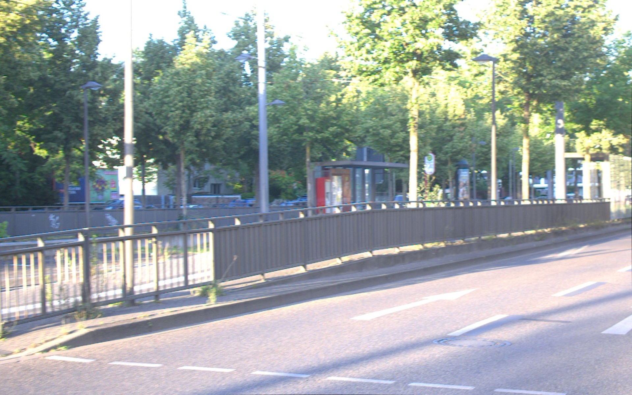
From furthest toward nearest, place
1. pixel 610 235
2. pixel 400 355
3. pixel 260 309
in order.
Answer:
pixel 610 235
pixel 260 309
pixel 400 355

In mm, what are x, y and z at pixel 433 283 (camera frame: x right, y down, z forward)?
(2042, 1532, 19283)

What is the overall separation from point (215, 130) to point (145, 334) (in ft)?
81.5

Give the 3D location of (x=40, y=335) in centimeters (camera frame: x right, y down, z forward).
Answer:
(-271, 140, 1120)

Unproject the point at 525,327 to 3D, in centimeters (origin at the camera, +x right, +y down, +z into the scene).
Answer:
(244, 153, 1295)

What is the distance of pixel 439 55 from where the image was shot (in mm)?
23235

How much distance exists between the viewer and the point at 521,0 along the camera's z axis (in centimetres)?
3187

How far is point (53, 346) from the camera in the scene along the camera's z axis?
426 inches

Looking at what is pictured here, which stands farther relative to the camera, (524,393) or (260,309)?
(260,309)

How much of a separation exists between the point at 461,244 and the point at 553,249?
4.81m

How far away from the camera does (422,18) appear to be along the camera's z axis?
2261cm

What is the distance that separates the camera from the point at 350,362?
34.0ft

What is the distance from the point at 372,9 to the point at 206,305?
11276mm

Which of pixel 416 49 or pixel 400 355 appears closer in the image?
pixel 400 355

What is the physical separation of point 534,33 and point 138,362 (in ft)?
81.1

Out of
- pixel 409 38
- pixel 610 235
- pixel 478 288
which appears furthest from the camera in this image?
pixel 610 235

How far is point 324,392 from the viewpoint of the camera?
8.85m

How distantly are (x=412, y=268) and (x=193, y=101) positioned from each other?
17440 mm

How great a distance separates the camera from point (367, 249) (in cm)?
1956

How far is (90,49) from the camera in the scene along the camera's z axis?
5140 centimetres

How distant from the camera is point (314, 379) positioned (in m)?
9.37

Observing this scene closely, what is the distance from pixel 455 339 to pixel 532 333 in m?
1.04

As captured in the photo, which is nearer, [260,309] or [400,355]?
[400,355]
